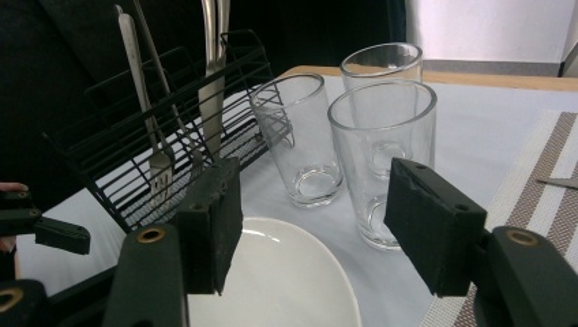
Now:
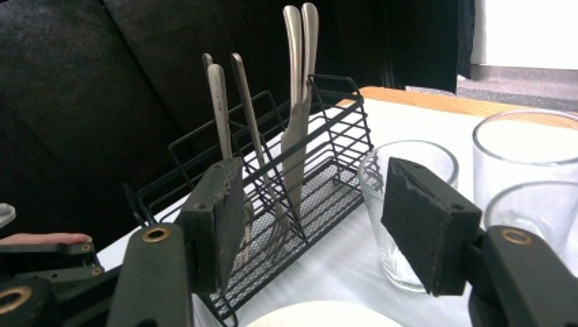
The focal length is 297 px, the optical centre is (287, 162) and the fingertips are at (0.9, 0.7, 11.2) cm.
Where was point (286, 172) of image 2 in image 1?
[204, 122]
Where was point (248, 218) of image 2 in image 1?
[169, 163]
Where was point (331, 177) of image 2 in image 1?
[246, 128]
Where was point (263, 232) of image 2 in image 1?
[182, 176]
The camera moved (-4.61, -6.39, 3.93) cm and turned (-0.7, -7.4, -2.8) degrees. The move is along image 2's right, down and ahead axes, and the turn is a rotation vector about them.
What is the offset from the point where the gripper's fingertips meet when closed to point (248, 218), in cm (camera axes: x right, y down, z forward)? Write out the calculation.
In image 1: (169, 163)
Lens distortion: small
With the camera's turn undone = (169, 163) rotated by (0.7, 7.4, 2.8) degrees = (212, 155)
Parallax in y = 155 - 218 = -63 px
Pixels from centre = 155 - 162 = -7 px
Depth = (focal length × move down - pixels from centre × move ahead) / parallax = (297 × (-6.39) - (-7) × 3.93) / (-63) = (-1897.83 - (-27.51)) / (-63) = -1870.32 / (-63) = 29.7 cm
Right of the camera = (x - centre x) × depth / focal length = (248 - 287) × 29.7 / 297 = -3.9 cm
Down from the camera = (y - centre y) × depth / focal length = (218 - 162) × 29.7 / 297 = 5.6 cm
Offset = (right, down, depth) - fingertips = (-3.9, 5.6, 29.7) - (0.9, 0.7, 11.2) = (-4.8, 4.9, 18.5) cm
Between the fingers? no
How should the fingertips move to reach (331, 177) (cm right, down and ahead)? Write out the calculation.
In image 1: (246, 128)
Lens distortion: small
With the camera's turn undone = (246, 128) rotated by (0.7, 7.4, 2.8) degrees = (286, 124)
Parallax in y = 124 - 177 = -53 px
Pixels from centre = 124 - 162 = -38 px
Depth = (focal length × move down - pixels from centre × move ahead) / parallax = (297 × (-6.39) - (-38) × 3.93) / (-53) = (-1897.83 - (-149.34)) / (-53) = -1748.49 / (-53) = 33.0 cm
Right of the camera = (x - centre x) × depth / focal length = (331 - 287) × 33.0 / 297 = 4.9 cm
Down from the camera = (y - centre y) × depth / focal length = (177 - 162) × 33.0 / 297 = 1.7 cm
Offset = (right, down, depth) - fingertips = (4.9, 1.7, 33.0) - (0.9, 0.7, 11.2) = (4.0, 1.0, 21.8) cm
Between the fingers? no
